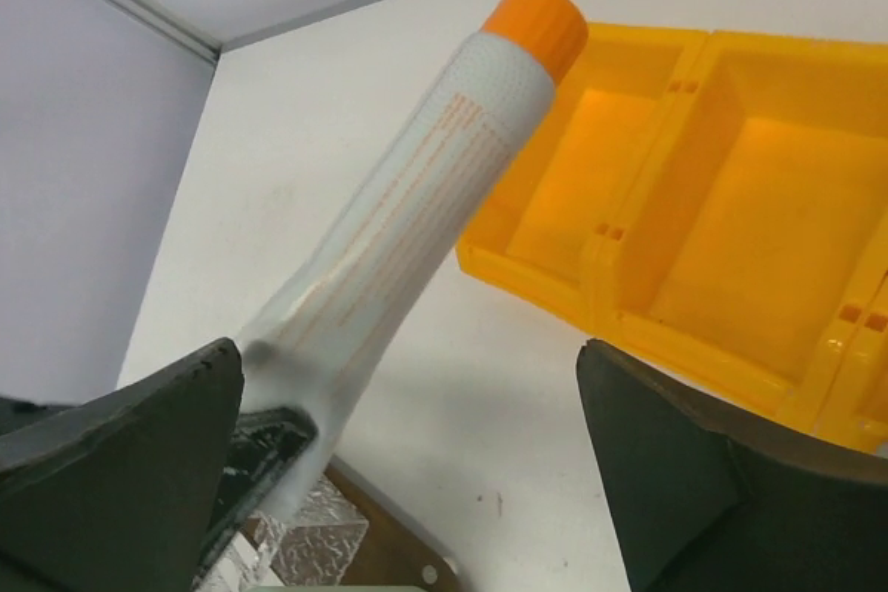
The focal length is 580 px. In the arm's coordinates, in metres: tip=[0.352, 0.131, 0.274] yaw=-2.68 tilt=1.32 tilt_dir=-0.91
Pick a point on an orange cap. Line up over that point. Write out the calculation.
Orange cap: pixel (537, 18)
Spot straight below the gripper: (681, 436)
Offset right in the picture: about 0.045 m, after correcting for the viewing angle (in raw pixels, the point is left of the landing spot)
Offset up in the picture: about 0.081 m
Picture right, in the arm's axes = (cos(yaw), sin(yaw)) = (cos(-2.68), sin(-2.68)) = (-0.895, -0.445)
Picture up, in the arm's axes = (-sin(yaw), cos(yaw)) = (0.445, -0.895)
Move = offset right * picture right + offset up * picture up = 0.045 * (-0.895, -0.445) + 0.081 * (0.445, -0.895) = (-0.004, -0.093) m
New position = tip + move = (0.352, 0.131) + (-0.004, -0.093) = (0.348, 0.038) m
Length of the move = sqrt((-0.004)^2 + (-0.093)^2) = 0.093 m
Lined up before moving (within 0.02 m)? 0.093 >= 0.02, so no
